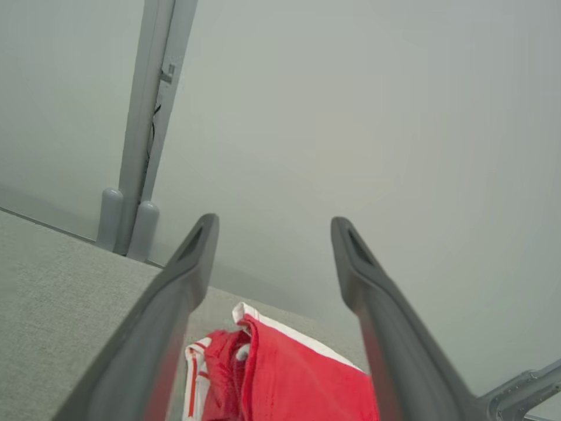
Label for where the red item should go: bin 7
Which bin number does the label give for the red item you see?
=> Bin 7
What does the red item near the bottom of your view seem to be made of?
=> It seems to be made of soft fabric.
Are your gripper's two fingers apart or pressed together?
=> The two fingers are apart, with a clear gap between their tips.
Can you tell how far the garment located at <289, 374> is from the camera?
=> ~201 mm.
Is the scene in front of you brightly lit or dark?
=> The scene is fairly bright, with soft, even light on the pale walls.
